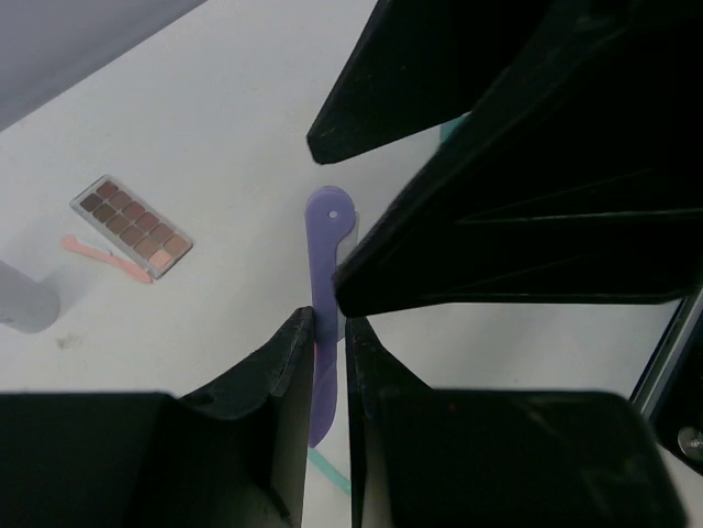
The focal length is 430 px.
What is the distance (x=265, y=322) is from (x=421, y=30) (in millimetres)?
318

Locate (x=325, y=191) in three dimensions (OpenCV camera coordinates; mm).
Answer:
(-6, -23, 125)

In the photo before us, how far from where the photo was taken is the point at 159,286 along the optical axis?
42.0 cm

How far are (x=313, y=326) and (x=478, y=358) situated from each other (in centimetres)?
31.2

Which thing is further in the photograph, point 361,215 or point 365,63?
point 361,215

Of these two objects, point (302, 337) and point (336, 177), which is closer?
point (302, 337)

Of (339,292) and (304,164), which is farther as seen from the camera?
(304,164)

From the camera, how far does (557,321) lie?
0.43 metres

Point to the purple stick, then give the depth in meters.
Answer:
(327, 237), 0.132 meters

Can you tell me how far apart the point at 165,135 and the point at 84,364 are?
0.27 metres

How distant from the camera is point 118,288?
41.6cm

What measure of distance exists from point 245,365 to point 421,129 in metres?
0.11

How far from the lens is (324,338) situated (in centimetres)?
14.4

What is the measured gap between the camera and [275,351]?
103mm

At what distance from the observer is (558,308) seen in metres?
0.43

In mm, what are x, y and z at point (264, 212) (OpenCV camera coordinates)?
(-89, -62, 459)

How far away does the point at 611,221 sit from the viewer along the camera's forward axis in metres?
0.08

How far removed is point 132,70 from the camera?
1.736 ft
